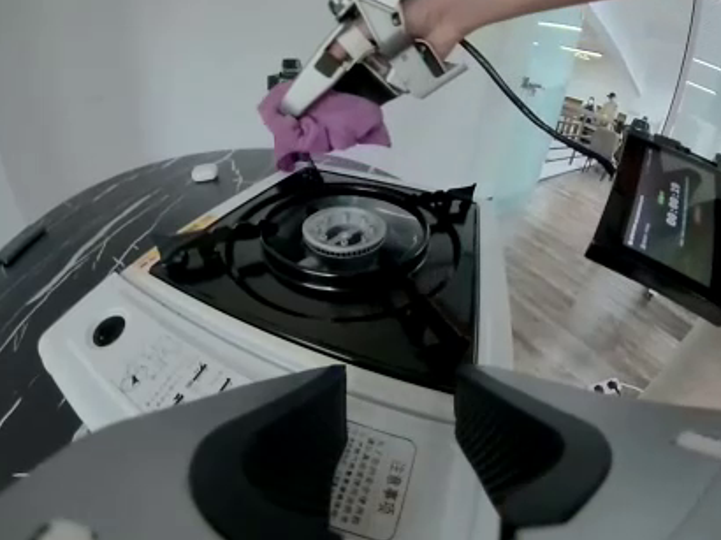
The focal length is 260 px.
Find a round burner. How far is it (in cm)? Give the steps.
Position in the image: (340, 233)
Edges: (303, 233), (385, 233)
Size in the image = 385 − 303 = 82 px
True size ≈ 6.5 cm
Distance from the camera = focal length × true size ÷ size in the image = 260 × 6.5 ÷ 82 = 20.6 cm
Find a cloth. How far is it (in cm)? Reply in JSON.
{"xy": [343, 120], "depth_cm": 25.2}
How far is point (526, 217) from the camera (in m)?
2.291
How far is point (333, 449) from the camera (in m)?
0.086
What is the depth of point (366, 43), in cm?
20.3
